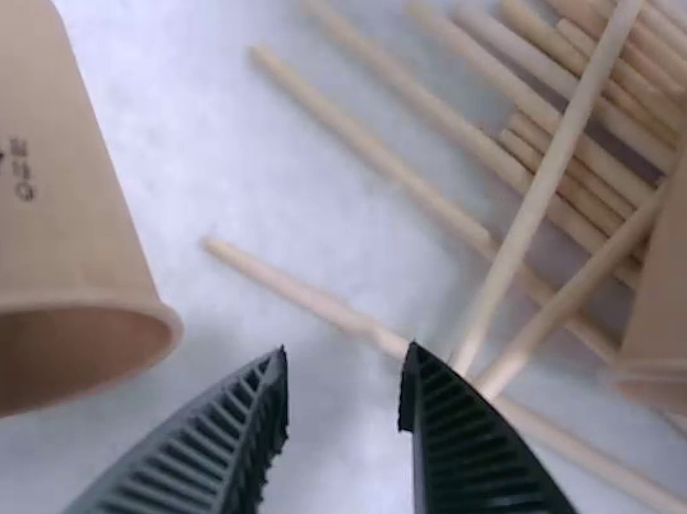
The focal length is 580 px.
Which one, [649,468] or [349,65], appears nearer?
[649,468]

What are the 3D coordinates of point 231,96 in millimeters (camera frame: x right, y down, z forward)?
(-31, -44, 159)

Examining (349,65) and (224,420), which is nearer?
(224,420)

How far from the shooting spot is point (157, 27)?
164 mm

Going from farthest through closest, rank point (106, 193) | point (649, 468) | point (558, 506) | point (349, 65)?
point (349, 65) → point (649, 468) → point (106, 193) → point (558, 506)

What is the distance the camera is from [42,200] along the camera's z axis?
9.1 centimetres

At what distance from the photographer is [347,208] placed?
151mm

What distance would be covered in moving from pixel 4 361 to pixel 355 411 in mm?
88

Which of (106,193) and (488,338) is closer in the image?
(106,193)

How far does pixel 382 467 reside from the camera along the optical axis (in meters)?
0.138

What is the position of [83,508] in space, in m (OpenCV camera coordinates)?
(-0.036, 0.035, 0.079)

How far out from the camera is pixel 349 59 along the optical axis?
159 mm

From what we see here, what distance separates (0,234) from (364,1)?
118 millimetres

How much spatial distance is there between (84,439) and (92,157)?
0.248 ft

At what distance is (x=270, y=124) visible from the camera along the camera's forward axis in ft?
0.513

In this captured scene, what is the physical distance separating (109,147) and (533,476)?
0.434ft

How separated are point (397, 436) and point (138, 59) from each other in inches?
4.89

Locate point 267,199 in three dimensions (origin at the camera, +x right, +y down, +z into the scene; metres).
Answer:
(-0.020, -0.015, 0.152)

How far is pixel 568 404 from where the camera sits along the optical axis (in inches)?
5.48

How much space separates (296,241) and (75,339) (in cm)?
6.0

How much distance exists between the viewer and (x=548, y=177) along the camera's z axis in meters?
0.145

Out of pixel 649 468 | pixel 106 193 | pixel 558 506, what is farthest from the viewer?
pixel 649 468

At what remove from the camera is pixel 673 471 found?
135mm
